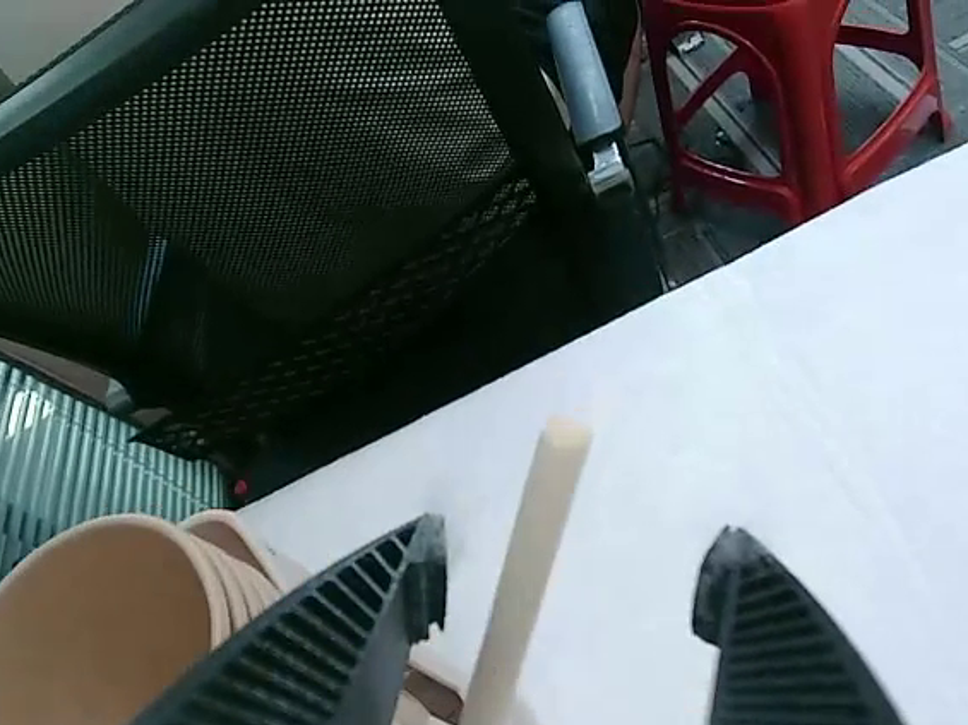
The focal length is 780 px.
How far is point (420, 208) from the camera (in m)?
0.495
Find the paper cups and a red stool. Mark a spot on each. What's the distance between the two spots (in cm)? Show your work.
Paper cups: at (71, 660), depth ≈ 18.1 cm
Red stool: at (788, 84), depth ≈ 79.5 cm
Gap across the image ≈ 57.4 cm
Depth gap = 79.5 − 18.1 = 61.4 cm
Straight-line distance = √(gap across the image² + depth gap²) = √(57.4² + 61.4²) = 84.1 cm
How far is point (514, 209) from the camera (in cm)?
51.4
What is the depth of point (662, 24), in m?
0.846
